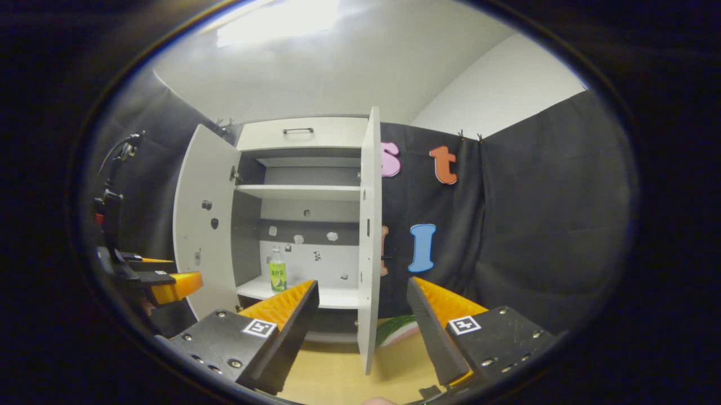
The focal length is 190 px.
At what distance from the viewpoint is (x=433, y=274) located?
941 mm

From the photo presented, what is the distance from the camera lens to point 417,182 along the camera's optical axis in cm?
96.6

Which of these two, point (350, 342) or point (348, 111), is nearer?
point (350, 342)

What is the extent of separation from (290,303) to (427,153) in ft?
3.618

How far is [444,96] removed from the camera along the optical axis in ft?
5.379

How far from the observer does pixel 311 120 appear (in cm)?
59.1

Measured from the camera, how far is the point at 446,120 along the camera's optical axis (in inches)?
63.60

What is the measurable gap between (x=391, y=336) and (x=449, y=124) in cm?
207.6

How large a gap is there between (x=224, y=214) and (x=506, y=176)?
141.4 centimetres

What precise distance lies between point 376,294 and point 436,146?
3.480 ft

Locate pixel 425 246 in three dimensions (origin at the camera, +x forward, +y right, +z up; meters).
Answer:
(0.941, 0.355, -0.248)

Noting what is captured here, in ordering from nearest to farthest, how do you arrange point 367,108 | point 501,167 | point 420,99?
1. point 501,167
2. point 420,99
3. point 367,108

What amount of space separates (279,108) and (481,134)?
8.320 feet

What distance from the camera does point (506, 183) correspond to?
2.740 ft

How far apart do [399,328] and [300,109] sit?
2893 millimetres

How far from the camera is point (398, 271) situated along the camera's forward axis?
0.915 m

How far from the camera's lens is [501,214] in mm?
858

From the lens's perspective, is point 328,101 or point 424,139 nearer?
point 424,139

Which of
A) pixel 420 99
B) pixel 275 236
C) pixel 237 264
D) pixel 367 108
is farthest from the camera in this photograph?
pixel 367 108

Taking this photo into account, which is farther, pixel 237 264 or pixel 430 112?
pixel 430 112

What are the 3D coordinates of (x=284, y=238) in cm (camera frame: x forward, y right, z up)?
(77.2, -35.6, -16.8)

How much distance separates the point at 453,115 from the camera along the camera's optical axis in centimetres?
151.4

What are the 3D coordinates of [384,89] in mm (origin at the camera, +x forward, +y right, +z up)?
(1808, 284, 1665)
